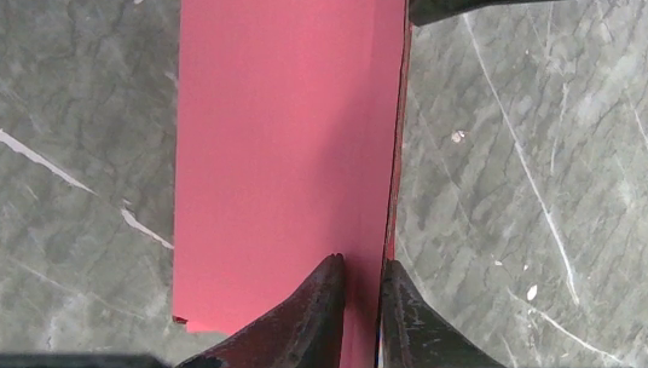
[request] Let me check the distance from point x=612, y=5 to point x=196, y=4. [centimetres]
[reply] 20.9 cm or so.
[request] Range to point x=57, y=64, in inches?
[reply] It's about 8.0 in away.
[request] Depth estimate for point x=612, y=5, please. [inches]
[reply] 10.2 in or so.
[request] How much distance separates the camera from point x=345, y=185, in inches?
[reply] It's about 5.9 in away.
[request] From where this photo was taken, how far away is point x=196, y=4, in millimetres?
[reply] Maybe 182 mm.
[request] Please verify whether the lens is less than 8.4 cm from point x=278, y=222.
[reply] no
